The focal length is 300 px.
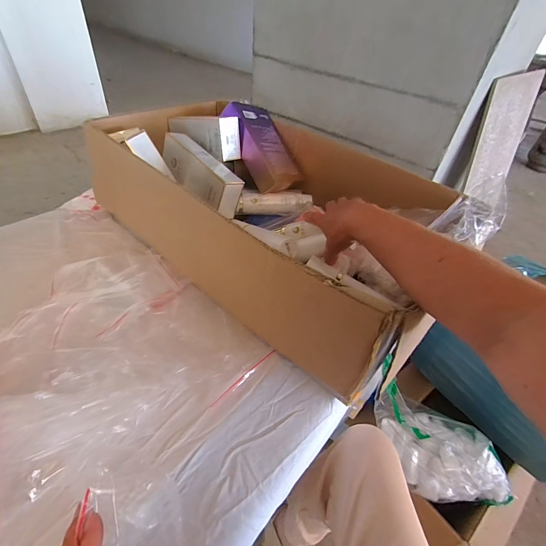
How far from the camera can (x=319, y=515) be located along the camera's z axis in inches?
23.67

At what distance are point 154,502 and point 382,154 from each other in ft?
2.662

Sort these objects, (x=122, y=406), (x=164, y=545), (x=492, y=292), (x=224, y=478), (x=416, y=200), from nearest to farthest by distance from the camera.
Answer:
1. (x=492, y=292)
2. (x=164, y=545)
3. (x=224, y=478)
4. (x=122, y=406)
5. (x=416, y=200)

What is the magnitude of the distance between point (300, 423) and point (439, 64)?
74.1 cm

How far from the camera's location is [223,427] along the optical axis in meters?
0.412

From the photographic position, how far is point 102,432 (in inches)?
14.64

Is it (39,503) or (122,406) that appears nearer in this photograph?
(39,503)

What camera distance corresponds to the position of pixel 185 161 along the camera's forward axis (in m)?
0.598

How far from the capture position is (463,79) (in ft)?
1.962

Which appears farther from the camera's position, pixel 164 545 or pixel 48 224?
pixel 48 224

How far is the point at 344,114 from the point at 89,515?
0.875 metres

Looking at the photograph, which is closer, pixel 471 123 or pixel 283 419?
pixel 283 419

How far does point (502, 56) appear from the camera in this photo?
894 mm

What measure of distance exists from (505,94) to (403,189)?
44.3cm

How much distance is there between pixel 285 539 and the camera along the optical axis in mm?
752

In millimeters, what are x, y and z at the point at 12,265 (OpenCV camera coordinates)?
(-543, -16, 630)

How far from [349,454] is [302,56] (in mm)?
951

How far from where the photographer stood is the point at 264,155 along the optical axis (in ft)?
2.058

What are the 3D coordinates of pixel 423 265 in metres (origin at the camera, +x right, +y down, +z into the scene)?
(0.151, -0.008, 0.304)

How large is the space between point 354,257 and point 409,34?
0.512 meters

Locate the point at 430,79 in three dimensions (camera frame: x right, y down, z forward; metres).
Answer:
(0.337, -0.414, 0.646)

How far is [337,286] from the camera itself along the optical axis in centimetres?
32.1

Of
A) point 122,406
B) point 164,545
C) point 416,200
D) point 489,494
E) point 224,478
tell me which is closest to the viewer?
point 164,545
